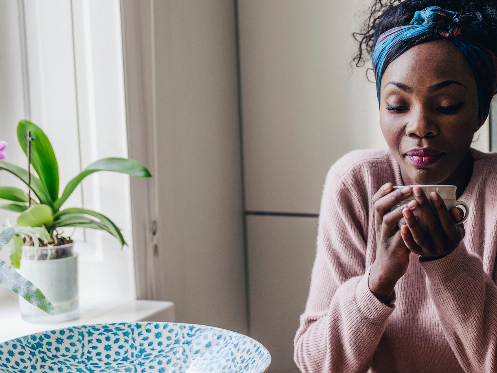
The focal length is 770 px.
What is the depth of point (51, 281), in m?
1.362
